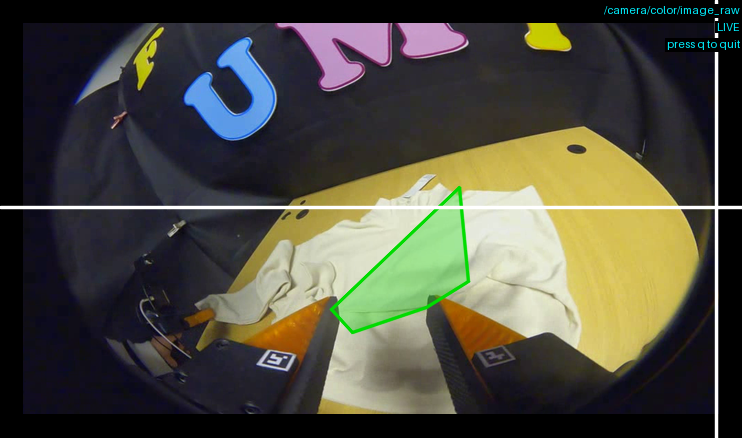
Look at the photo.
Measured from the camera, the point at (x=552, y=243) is 244 mm away.
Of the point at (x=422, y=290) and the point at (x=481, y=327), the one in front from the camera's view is the point at (x=481, y=327).
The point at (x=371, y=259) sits 425 mm from the camera.
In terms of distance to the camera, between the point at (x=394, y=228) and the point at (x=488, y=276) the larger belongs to the point at (x=394, y=228).
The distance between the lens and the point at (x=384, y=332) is 281 mm.
